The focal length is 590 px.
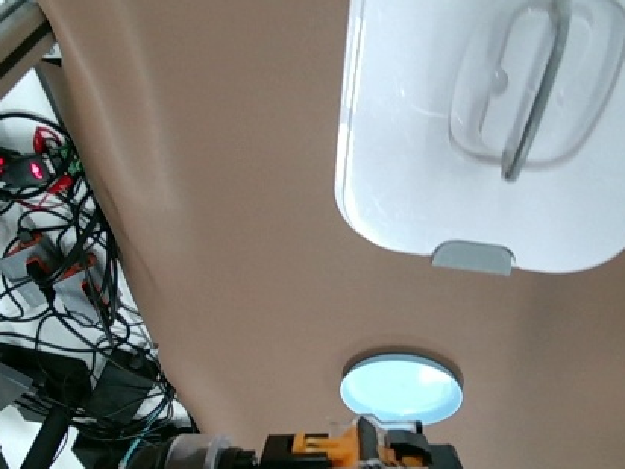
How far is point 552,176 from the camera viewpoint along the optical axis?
0.413 metres

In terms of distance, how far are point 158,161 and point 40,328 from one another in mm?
458

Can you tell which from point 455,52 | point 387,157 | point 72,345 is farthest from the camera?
point 72,345

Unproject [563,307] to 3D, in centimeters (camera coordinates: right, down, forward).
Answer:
(31.7, 9.2, 72.6)

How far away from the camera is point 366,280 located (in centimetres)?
74.1

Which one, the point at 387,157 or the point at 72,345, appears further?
the point at 72,345

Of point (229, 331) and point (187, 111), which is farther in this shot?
point (229, 331)

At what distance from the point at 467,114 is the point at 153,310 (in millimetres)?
593

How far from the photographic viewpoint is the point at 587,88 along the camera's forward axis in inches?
14.42

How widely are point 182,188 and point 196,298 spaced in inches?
7.74

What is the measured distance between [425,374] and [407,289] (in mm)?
179

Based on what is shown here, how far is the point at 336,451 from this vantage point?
0.136m

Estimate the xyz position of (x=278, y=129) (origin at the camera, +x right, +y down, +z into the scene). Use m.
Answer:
(-0.034, -0.106, 0.602)

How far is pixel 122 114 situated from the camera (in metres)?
0.616

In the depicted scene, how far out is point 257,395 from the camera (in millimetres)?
978

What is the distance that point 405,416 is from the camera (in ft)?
3.086

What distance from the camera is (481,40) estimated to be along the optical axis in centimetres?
35.8

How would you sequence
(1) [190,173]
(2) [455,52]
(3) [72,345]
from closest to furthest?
(2) [455,52] < (1) [190,173] < (3) [72,345]

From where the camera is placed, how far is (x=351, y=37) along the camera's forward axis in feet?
1.222

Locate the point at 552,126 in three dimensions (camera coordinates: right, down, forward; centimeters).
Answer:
(16.1, -7.2, 38.8)

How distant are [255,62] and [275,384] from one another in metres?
0.563

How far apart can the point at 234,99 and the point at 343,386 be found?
1.631 ft

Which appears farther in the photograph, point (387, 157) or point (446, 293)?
point (446, 293)
